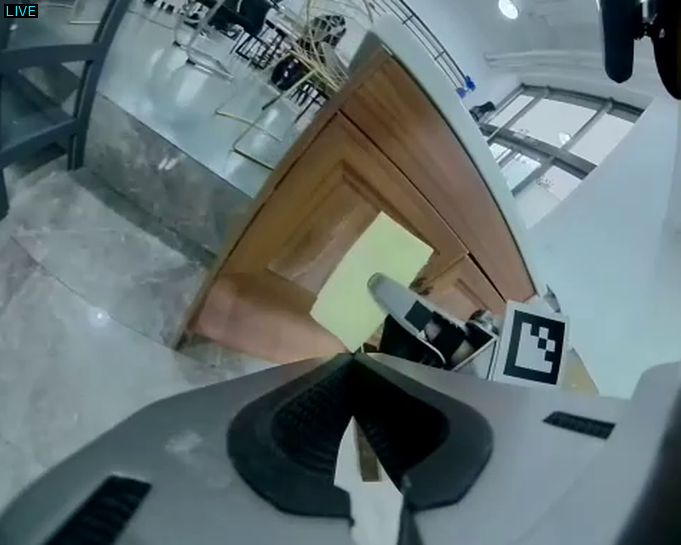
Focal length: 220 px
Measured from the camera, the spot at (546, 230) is 199cm away.
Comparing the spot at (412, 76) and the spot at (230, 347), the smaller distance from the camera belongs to the spot at (412, 76).
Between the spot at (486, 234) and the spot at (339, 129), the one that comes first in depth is the spot at (339, 129).
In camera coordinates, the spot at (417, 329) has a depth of 18cm.
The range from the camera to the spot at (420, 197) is 24cm.
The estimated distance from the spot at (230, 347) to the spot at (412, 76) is 64cm.
